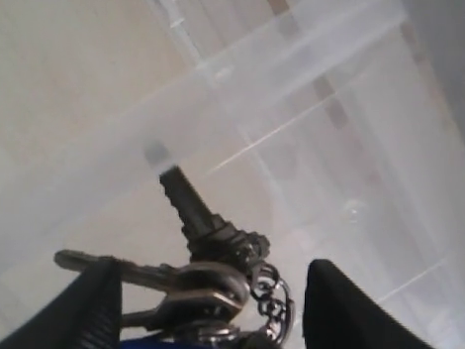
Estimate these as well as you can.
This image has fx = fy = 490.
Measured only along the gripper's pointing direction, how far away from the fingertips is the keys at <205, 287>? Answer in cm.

1.4 centimeters

